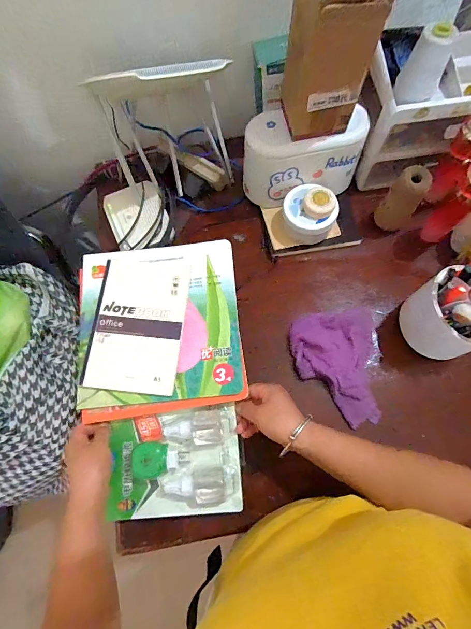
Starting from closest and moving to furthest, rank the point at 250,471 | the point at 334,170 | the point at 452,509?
the point at 452,509 → the point at 250,471 → the point at 334,170

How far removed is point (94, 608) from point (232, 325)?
0.35 meters

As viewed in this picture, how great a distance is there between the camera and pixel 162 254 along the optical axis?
1.808 ft

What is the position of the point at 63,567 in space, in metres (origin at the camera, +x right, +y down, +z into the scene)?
(-0.177, 0.260, 0.345)

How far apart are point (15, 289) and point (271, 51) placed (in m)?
0.62

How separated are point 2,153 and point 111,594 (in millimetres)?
740

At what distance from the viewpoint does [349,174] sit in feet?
1.99

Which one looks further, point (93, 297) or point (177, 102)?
point (177, 102)

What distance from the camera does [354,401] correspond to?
0.53 meters

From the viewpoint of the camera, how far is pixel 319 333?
22.16 inches

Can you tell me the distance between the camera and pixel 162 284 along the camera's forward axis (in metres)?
0.53

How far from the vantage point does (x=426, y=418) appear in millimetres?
536

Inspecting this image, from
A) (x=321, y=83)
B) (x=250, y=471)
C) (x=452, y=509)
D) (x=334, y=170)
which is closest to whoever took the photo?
(x=452, y=509)

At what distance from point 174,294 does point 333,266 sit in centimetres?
29.6

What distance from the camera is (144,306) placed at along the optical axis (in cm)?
52.0

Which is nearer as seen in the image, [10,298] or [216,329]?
[216,329]

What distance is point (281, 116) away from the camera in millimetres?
539

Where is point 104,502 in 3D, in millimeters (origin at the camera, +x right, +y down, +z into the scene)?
(-162, 231, 412)

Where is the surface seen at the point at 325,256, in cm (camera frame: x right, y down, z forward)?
(16.9, -10.9, 62.5)

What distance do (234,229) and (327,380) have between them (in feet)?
1.09

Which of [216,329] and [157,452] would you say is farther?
[216,329]

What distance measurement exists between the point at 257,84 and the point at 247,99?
0.03 m

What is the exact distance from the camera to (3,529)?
1253 mm
